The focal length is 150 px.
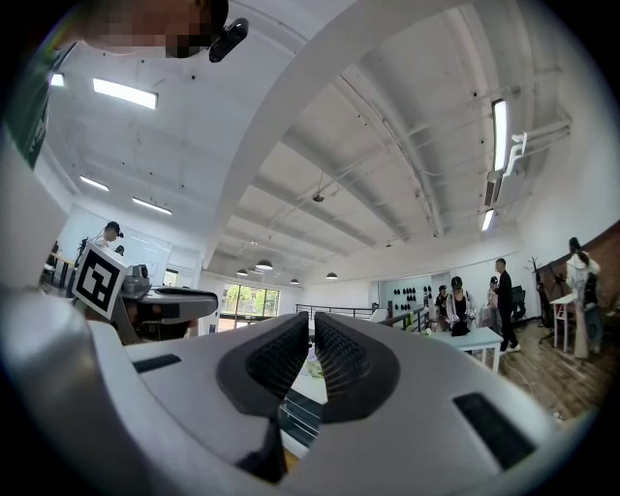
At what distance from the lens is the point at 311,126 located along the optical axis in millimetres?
1912

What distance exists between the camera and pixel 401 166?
236.2 centimetres

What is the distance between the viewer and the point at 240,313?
6.744 meters

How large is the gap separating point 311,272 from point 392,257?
416.4cm

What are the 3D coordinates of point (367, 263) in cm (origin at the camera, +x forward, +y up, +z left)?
(631.5, -84.7, -241.4)

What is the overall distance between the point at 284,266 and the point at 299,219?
380.6 cm

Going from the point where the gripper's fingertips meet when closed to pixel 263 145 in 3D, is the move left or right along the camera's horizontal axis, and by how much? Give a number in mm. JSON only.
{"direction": "left", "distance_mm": 324}

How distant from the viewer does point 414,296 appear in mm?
5554

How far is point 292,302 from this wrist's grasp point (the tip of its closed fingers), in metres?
7.960

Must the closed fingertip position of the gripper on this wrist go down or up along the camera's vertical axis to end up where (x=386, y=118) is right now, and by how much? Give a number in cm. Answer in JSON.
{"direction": "up", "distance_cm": 174.8}

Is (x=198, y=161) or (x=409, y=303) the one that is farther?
(x=409, y=303)

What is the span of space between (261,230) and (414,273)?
6.098 meters

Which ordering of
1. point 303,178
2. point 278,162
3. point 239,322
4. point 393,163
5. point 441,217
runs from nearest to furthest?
point 393,163 < point 278,162 < point 303,178 < point 441,217 < point 239,322

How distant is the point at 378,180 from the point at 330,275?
4325 mm

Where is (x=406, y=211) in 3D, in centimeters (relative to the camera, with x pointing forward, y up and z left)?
(376.7, 93.8, -266.9)

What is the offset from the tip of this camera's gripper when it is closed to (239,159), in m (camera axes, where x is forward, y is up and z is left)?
(0.821, 0.681, 0.541)

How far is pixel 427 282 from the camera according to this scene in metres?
5.328

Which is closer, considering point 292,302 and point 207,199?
point 207,199

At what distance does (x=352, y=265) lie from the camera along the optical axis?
672.5cm

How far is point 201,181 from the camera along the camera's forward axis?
3.115 metres

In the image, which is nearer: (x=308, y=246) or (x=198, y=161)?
(x=198, y=161)

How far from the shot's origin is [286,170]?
9.491 ft

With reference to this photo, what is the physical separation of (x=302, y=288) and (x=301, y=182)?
6.081 meters

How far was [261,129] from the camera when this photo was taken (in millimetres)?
729

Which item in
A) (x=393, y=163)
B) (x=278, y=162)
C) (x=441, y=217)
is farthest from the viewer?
(x=441, y=217)

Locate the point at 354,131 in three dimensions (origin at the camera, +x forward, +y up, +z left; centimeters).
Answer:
(190.9, 176.2, -62.7)

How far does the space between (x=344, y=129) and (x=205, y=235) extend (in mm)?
5791
